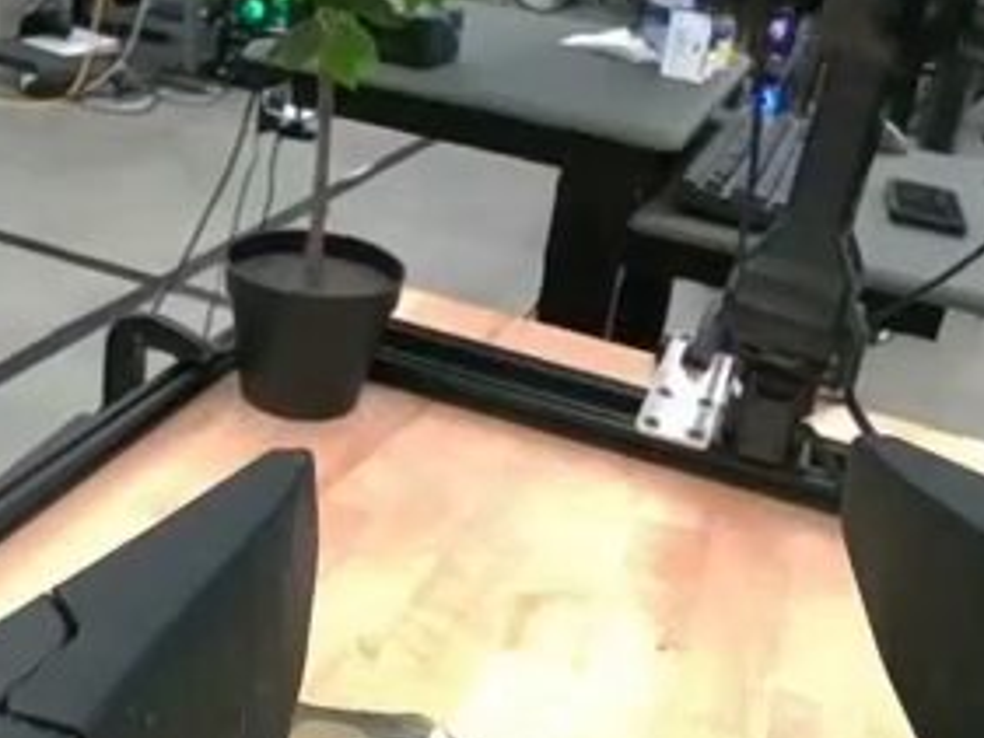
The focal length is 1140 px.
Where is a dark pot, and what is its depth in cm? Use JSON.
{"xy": [306, 327], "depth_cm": 72.8}
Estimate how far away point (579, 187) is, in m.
1.125
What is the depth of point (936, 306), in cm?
104.4
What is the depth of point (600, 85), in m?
1.260
